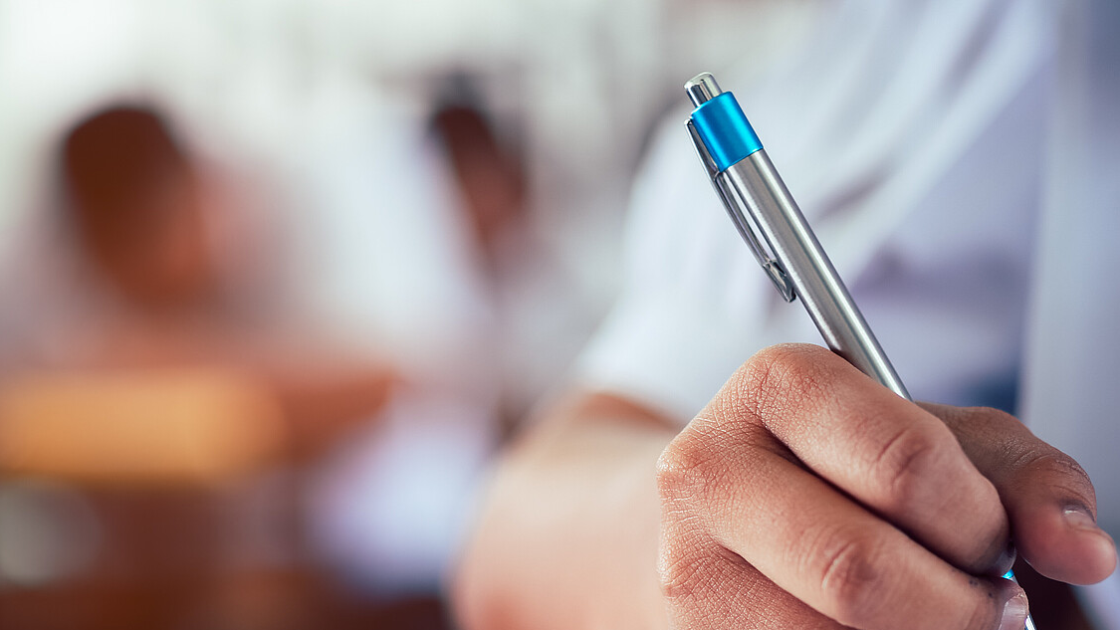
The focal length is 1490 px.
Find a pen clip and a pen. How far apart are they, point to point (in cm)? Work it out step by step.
Pen clip: at (743, 222), depth ~ 29.1 cm
Pen: at (793, 256), depth ~ 28.2 cm
Offset in the image plane ~ 1.1 cm
Depth offset = 29.1 - 28.2 = 0.9 cm
Distance = sqrt(offset in the image plane**2 + depth offset**2) = sqrt(1.1**2 + 0.9**2) = 1.4 cm
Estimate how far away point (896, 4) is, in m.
0.409
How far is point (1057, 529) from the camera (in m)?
0.257
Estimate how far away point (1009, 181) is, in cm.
38.3
